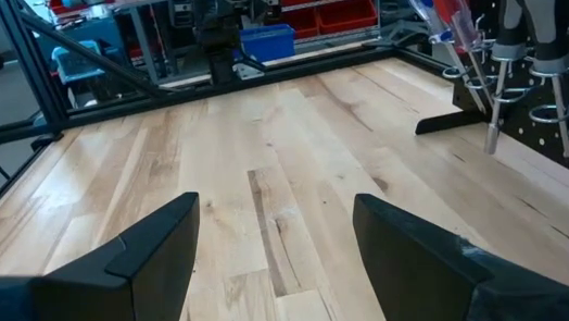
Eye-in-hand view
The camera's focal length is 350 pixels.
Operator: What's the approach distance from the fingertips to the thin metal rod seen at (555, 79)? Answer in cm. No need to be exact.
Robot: 16 centimetres
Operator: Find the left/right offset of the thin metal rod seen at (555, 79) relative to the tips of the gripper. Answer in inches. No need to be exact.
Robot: 9 inches right
